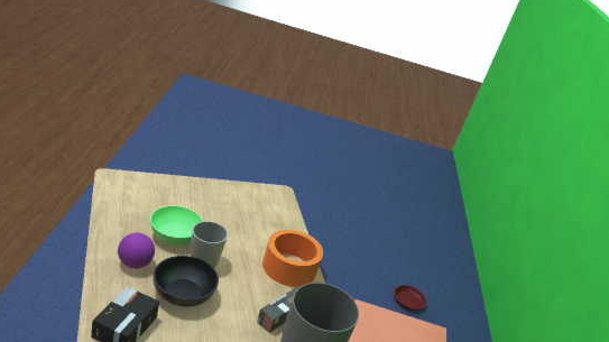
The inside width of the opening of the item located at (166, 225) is 9 cm.
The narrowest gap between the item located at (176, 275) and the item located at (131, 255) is 2 cm.
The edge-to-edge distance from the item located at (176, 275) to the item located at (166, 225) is 5 cm.
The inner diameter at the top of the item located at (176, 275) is 9 cm.
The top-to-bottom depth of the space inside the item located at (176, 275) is 3 cm.
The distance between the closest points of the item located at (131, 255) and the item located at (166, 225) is 3 cm.
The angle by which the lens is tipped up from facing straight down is 60 deg.
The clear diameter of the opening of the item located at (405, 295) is 5 cm.
